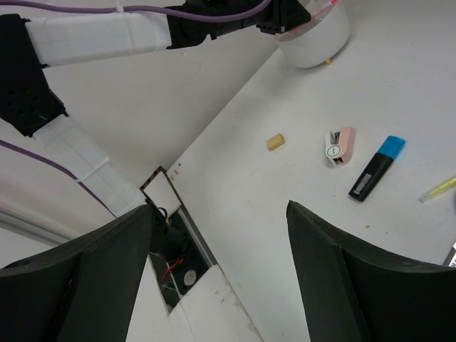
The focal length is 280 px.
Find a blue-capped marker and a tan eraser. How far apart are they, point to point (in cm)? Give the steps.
Blue-capped marker: at (392, 147), depth ≈ 39.0 cm
Tan eraser: at (276, 142), depth ≈ 55.7 cm
Offset in the image plane ≈ 13.8 cm
Depth offset = 55.7 - 39.0 = 16.7 cm
Distance = sqrt(offset in the image plane^2 + depth offset^2) = sqrt(13.8^2 + 16.7^2) = 21.7 cm
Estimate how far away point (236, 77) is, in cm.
81.0
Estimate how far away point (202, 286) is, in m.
0.489
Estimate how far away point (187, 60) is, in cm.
73.7
